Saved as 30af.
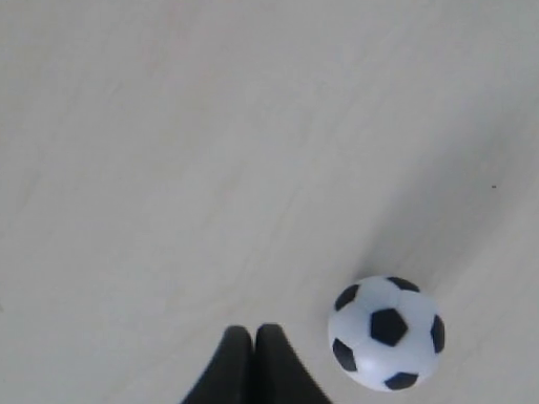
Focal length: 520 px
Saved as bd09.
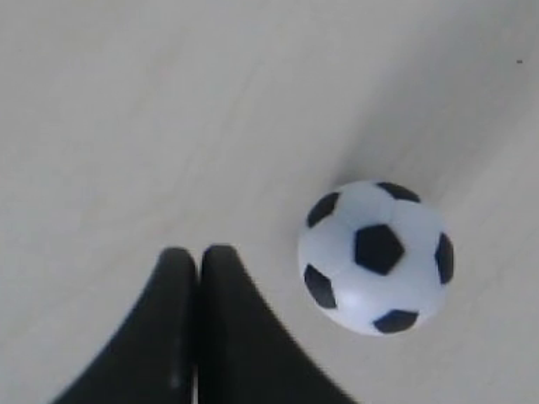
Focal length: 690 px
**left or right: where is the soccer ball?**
Right

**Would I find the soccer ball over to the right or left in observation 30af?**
Right

